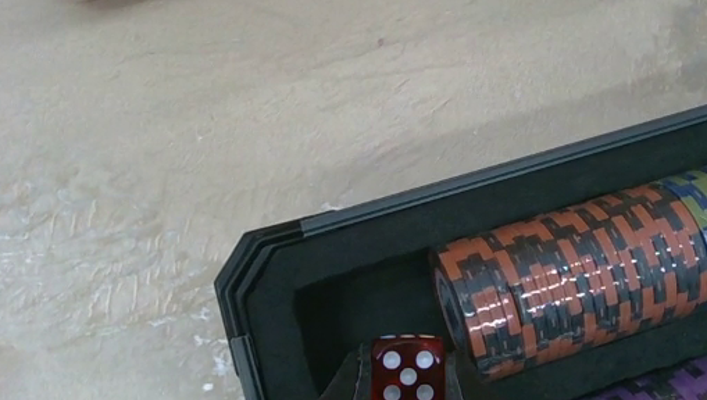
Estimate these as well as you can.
Input: Give an estimate of the distance between the orange-black chip roll at (x=571, y=275) and pixel (x=118, y=132). Measure in centimeters. Return JSON.
Output: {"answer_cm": 16.9}
Input: how far is it the red die at (x=406, y=375) to pixel (x=281, y=296)
Measure in centimeters. Return JSON.
Output: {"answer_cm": 4.7}
Input: does the red die at (x=406, y=375) sit further than 10 cm away from the lens
Return JSON.
Output: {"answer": true}
